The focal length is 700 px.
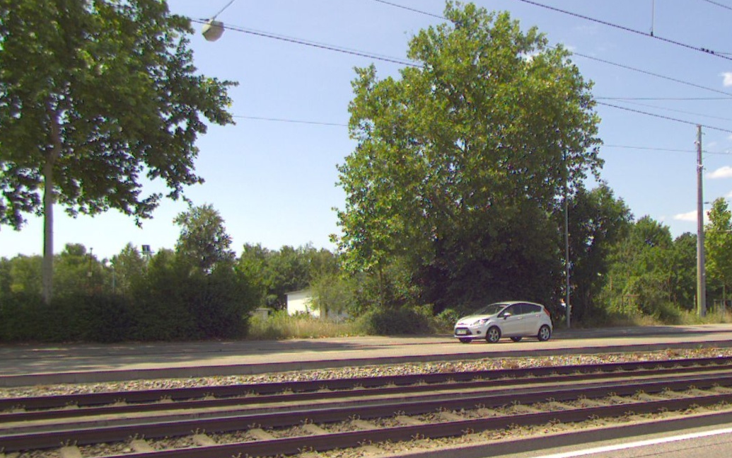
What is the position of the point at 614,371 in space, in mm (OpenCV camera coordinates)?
(4569, 2512, 12487)

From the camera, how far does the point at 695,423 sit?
293 inches

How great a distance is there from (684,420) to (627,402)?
160 cm

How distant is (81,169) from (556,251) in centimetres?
2650

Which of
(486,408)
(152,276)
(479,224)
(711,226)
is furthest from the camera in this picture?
(711,226)

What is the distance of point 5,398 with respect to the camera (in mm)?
9689

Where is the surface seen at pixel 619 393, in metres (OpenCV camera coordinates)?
(4.00, 2.47, 10.66)

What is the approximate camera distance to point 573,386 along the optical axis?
35.2ft

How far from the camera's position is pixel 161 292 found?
83.9ft

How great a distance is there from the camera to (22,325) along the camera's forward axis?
22413 millimetres

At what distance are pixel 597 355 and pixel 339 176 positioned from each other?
55.3 feet

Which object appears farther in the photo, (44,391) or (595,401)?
(44,391)

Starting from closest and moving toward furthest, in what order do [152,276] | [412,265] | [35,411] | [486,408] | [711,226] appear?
[35,411] < [486,408] < [152,276] < [412,265] < [711,226]

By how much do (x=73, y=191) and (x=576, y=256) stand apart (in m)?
24.9

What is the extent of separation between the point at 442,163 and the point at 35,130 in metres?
18.0

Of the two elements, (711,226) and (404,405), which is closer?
(404,405)

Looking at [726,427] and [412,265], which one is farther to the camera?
[412,265]

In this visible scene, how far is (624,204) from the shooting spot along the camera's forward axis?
3786 cm

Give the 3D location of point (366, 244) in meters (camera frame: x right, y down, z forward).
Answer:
(0.07, 0.69, 30.92)

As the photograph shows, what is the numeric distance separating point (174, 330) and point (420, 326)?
10.6 metres

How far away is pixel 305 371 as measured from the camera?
1291 centimetres

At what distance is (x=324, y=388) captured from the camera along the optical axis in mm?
10431

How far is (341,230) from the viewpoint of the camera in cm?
3068
